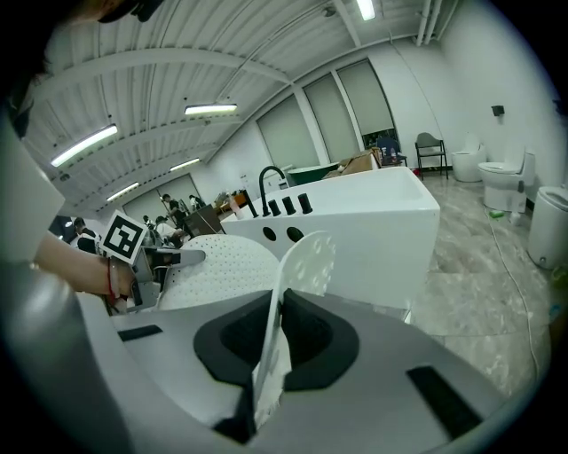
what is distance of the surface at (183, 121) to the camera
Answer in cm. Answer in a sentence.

The distance between the lens and the surface at (183, 121) is 229.5 centimetres.

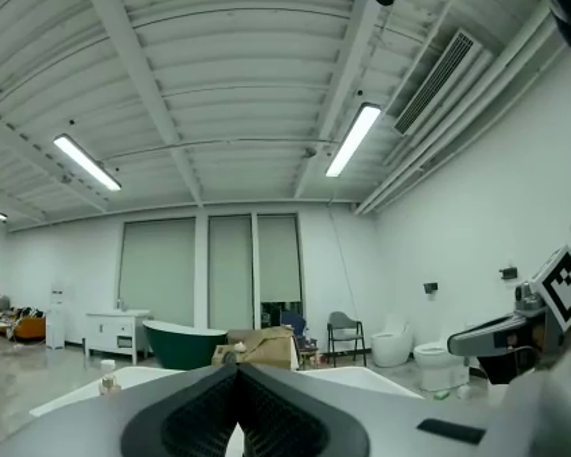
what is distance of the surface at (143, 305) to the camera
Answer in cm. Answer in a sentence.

The distance between the lens and the surface at (143, 305) is 286.0 centimetres.

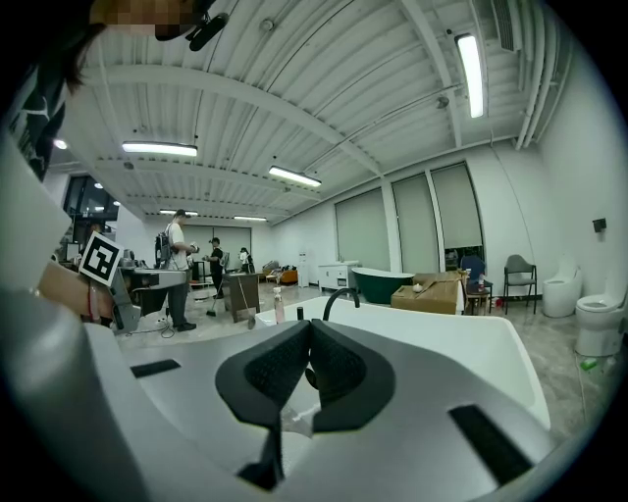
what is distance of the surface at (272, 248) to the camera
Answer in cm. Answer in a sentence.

The distance between the lens and the surface at (272, 248) is 615.0 centimetres.

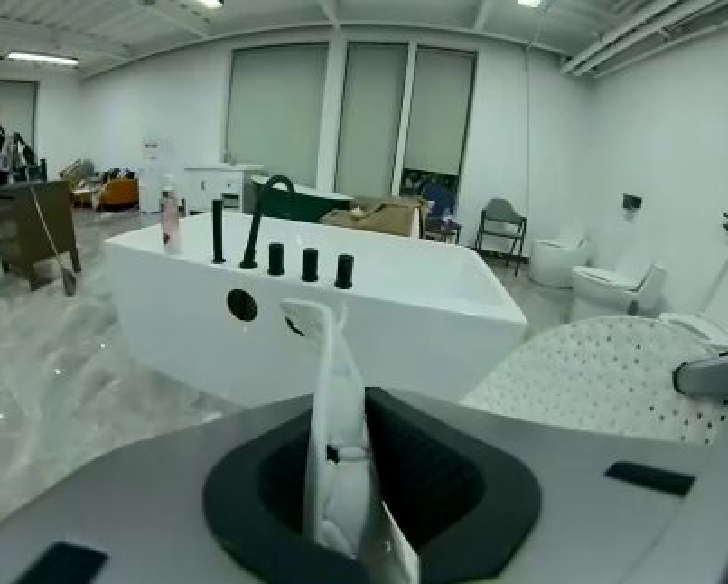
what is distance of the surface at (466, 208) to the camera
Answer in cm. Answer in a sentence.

The distance between the lens and the surface at (466, 208) is 323.8 centimetres.

